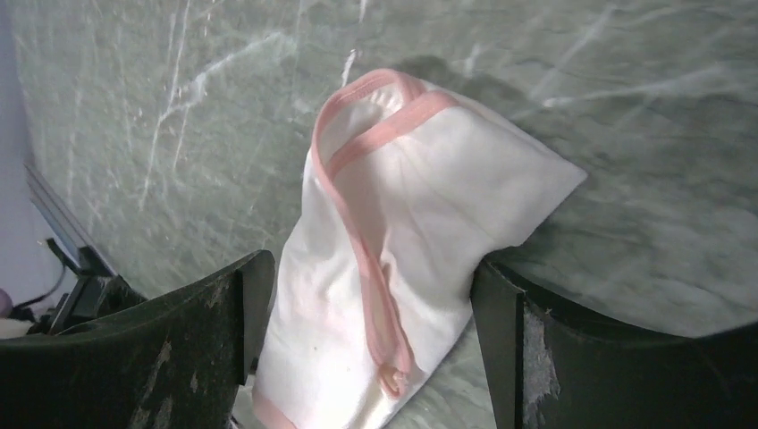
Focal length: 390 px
Input: Left/right offset of the cloth at [433, 183] with respect to the end effector? I need it in cm.
Output: Right by 2 cm.
Input: How far should I advance the hand so its fingertips are level with the cloth at [433, 183]? I need it in cm.
Output: 2 cm.
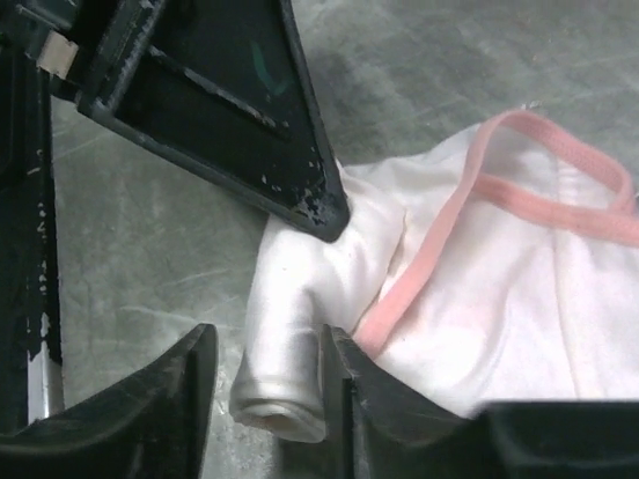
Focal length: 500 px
Input: Left/right offset of the garment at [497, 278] with respect to the end effector? I need it in cm.
Output: Right by 7 cm.
Input: How far should I advance the hand so its fingertips are level with the garment? I need it in cm.
Output: 2 cm.
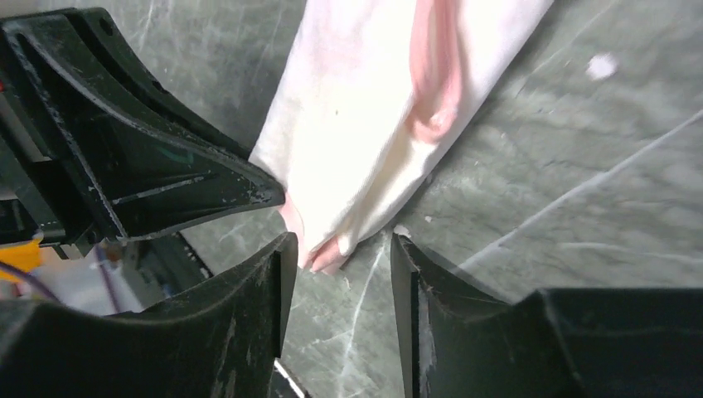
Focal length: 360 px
Input: Left/right offset of the cloth at [396, 65] with respect to the end effector? I need it in cm.
Output: Right by 2 cm.
Input: How far should I advance the hand so its fingertips are level with the cloth at [396, 65]? I need it in cm.
Output: 4 cm.
